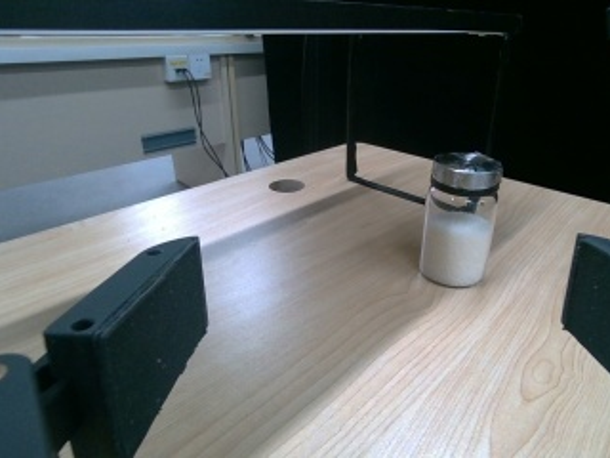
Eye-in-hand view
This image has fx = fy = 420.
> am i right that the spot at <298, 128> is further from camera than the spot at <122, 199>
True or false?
False.
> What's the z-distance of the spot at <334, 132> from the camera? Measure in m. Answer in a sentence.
The spot at <334, 132> lies at roughly 1.63 m from the camera.
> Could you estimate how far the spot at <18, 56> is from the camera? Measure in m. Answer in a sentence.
Looking through the camera, the spot at <18, 56> is about 1.37 m away.
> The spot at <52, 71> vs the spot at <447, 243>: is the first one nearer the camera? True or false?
False.
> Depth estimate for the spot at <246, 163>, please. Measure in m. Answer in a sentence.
The range from the camera to the spot at <246, 163> is 2.14 m.
